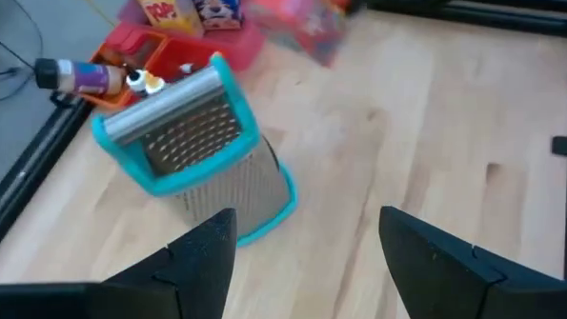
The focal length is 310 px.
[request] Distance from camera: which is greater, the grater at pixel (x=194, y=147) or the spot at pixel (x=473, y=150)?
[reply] spot at pixel (x=473, y=150)
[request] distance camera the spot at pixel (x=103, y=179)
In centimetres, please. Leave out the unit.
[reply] 47.4
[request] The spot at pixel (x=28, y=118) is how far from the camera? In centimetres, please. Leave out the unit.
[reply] 164.5
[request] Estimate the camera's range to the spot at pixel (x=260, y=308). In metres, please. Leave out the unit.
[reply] 0.372
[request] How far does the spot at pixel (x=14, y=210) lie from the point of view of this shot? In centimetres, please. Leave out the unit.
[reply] 45.7
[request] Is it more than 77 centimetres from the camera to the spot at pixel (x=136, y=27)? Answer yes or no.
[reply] no
